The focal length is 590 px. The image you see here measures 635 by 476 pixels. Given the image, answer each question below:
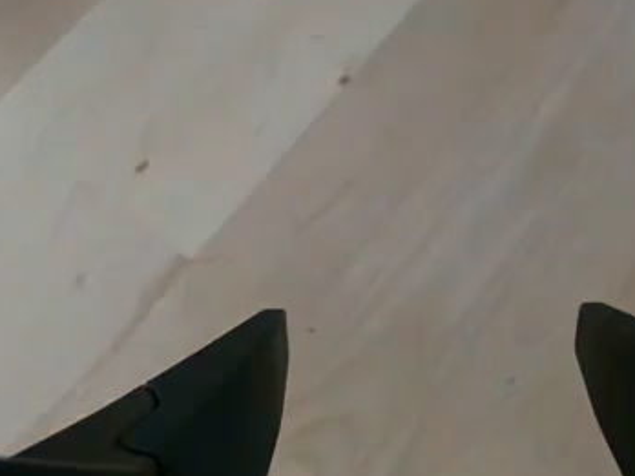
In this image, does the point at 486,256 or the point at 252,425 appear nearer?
the point at 252,425

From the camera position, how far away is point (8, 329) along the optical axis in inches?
8.74

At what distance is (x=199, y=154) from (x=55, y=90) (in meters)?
0.058

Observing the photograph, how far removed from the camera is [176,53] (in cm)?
23.2

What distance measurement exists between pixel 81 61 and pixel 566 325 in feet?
0.705

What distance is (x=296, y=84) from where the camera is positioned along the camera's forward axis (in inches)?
9.15

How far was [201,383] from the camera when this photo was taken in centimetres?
7.7

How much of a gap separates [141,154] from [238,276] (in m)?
0.059

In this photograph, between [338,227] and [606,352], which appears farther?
[338,227]

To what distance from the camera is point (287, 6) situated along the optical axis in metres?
0.235

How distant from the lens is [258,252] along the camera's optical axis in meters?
0.227

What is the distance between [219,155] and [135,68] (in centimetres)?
4.6

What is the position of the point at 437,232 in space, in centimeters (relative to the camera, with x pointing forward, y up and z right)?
(23.0, 0.2, 4.7)

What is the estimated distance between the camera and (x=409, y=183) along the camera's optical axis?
23.1cm

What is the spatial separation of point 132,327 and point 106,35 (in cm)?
11.1

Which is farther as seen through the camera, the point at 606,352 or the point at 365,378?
the point at 365,378

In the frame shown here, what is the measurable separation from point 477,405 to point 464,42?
14.6cm

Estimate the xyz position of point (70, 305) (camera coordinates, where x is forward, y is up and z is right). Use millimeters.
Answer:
(223, -24, -89)

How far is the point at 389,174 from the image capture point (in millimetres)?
231

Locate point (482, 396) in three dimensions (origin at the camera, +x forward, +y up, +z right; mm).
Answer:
(226, -62, 64)

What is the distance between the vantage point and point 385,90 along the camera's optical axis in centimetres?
23.4
